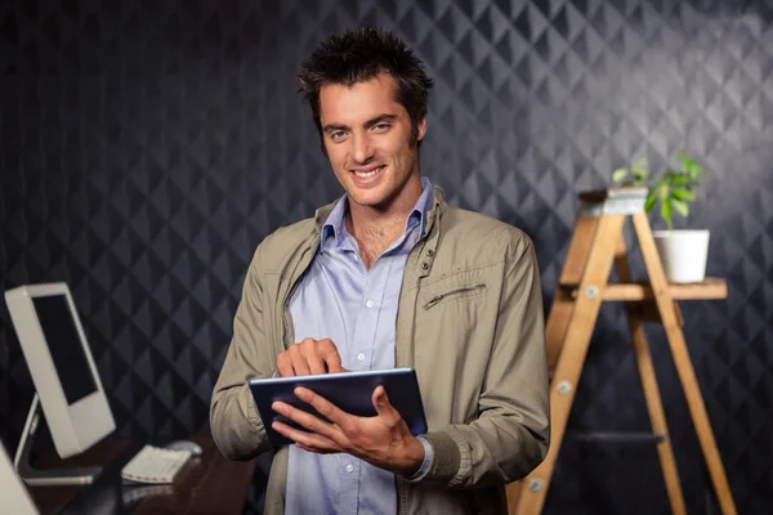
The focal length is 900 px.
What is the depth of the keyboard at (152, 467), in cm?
239.3
